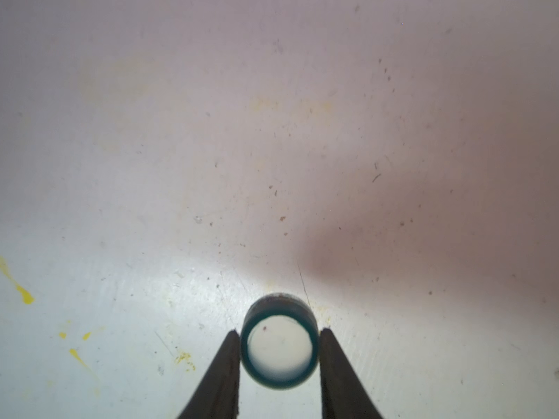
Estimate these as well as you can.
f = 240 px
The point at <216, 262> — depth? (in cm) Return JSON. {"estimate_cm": 15.4}
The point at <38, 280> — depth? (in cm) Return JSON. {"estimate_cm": 16.3}
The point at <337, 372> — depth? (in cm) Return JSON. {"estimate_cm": 7.1}
